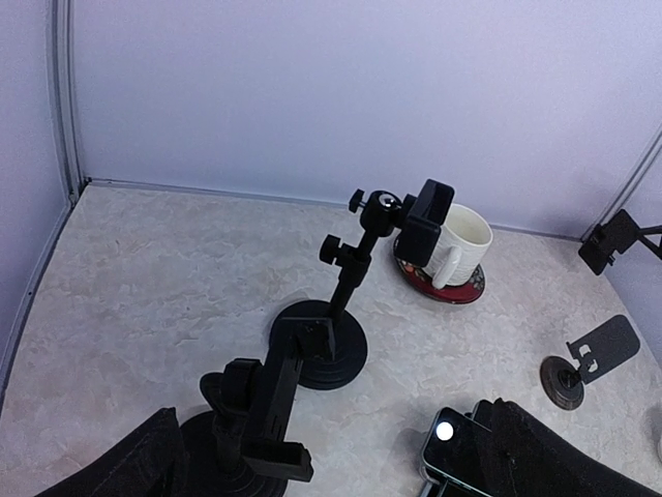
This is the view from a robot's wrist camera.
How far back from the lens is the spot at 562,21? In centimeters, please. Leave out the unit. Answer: 42.8
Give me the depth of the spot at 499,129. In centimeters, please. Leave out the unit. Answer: 56.9
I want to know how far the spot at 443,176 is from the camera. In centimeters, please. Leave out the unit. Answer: 62.3
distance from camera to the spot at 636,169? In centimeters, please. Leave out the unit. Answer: 68.5
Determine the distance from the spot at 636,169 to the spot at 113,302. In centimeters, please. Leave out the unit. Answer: 110.5
